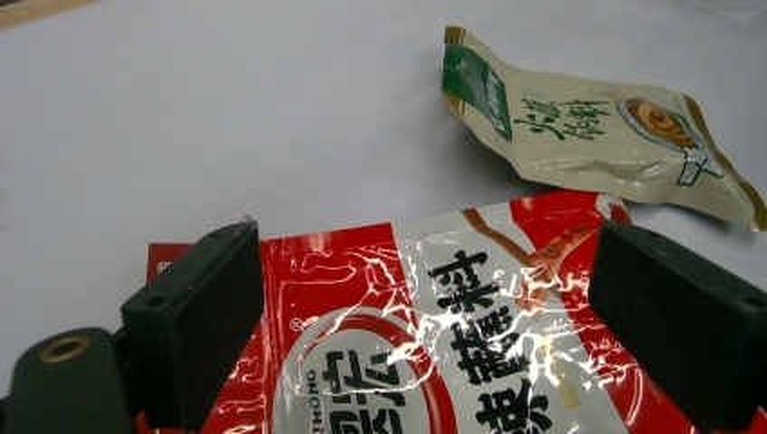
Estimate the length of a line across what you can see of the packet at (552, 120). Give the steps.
Actual size ≈ 16.9 cm
Edges: (441, 87), (741, 177)
Size in pixels = √((741 - 441)² + (177 - 87)²) = 313 px
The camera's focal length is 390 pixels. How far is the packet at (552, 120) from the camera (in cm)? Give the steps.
Depth = focal length × actual size / size in pixels = 390 × 16.9 / 313 = 21.1 cm
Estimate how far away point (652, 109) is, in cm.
22.7
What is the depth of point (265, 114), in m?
0.24
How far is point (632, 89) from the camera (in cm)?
26.2
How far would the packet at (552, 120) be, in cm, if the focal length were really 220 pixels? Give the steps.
Depth = focal length × actual size / size in pixels = 220 × 16.9 / 313 = 11.9 cm
